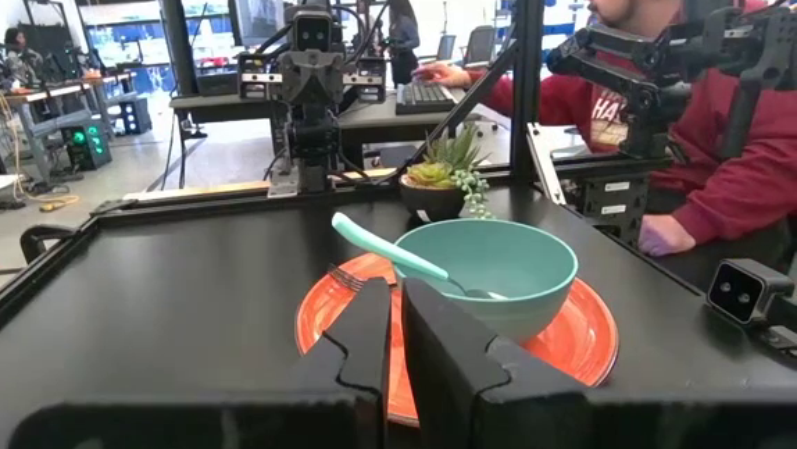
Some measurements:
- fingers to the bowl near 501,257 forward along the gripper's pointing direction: 30 centimeters
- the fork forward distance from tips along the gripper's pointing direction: 32 centimeters
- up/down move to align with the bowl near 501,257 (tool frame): 12 centimeters down
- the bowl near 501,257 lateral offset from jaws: 13 centimeters right
